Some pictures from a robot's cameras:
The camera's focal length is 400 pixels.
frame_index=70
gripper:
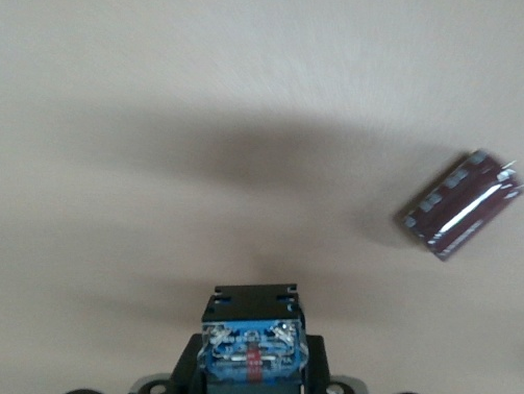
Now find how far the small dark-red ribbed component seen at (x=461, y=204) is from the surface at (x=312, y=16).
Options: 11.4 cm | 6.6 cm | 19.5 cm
11.4 cm
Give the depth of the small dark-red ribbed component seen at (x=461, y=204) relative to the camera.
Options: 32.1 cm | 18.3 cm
18.3 cm
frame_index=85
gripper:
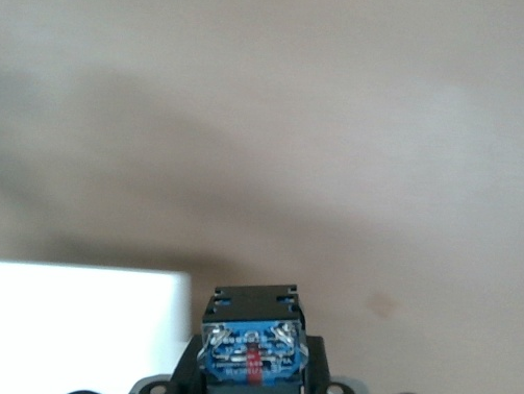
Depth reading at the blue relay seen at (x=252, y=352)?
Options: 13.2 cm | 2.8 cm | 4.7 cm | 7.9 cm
13.2 cm
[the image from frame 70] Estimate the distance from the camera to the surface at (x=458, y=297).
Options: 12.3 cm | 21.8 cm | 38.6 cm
21.8 cm
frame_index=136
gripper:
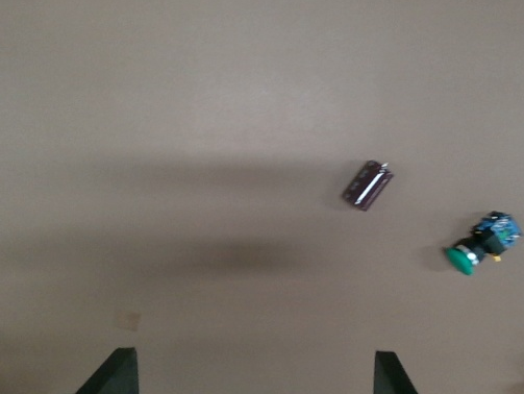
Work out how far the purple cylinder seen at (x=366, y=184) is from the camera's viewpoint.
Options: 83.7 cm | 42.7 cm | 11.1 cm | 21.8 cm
42.7 cm
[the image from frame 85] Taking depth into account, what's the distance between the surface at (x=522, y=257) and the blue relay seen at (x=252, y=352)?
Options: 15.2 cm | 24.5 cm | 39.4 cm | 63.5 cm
39.4 cm
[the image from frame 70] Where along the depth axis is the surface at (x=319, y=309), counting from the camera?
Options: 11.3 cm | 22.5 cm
22.5 cm
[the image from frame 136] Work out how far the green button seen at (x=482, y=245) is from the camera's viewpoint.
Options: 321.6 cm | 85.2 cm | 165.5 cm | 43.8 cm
43.8 cm
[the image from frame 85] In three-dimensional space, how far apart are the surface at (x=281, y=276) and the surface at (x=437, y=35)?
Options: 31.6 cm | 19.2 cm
31.6 cm
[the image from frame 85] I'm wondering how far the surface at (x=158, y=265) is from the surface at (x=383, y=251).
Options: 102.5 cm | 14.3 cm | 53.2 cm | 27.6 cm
27.6 cm
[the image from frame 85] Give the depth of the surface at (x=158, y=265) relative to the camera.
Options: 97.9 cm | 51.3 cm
51.3 cm
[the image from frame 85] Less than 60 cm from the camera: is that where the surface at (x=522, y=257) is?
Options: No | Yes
Yes
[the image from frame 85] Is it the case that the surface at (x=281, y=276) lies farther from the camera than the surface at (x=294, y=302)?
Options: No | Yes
Yes
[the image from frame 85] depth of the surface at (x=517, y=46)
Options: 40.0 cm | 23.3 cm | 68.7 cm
40.0 cm
